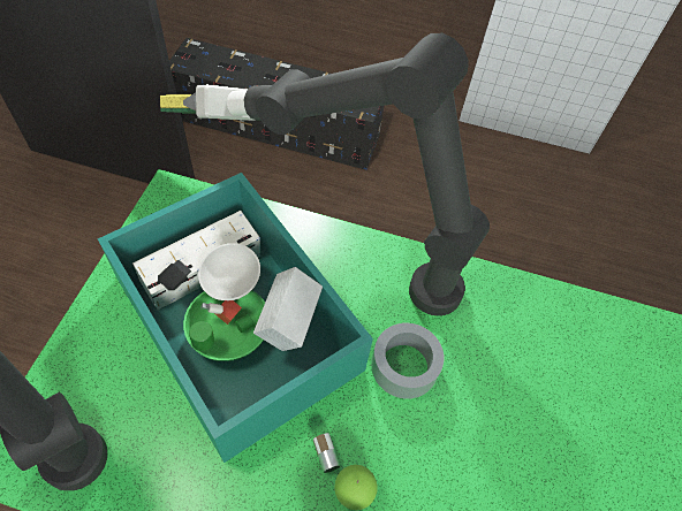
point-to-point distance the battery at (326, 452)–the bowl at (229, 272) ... 330mm
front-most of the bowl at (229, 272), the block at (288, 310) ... the block
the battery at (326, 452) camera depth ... 861mm
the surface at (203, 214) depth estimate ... 1025mm
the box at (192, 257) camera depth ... 979mm
